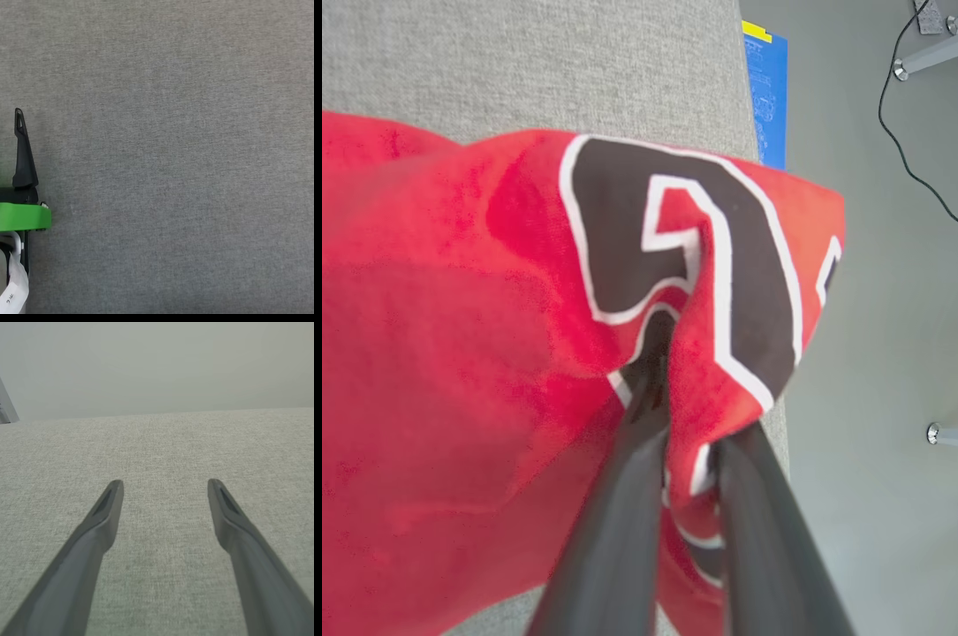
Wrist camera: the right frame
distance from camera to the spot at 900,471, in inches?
31.9 in.

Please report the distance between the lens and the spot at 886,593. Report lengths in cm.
79.6 cm.

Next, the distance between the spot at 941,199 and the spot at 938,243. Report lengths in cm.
9.4 cm.

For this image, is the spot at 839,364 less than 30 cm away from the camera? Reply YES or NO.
NO.

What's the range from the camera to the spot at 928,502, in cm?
84.7 cm.

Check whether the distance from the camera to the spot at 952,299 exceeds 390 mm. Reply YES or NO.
YES.

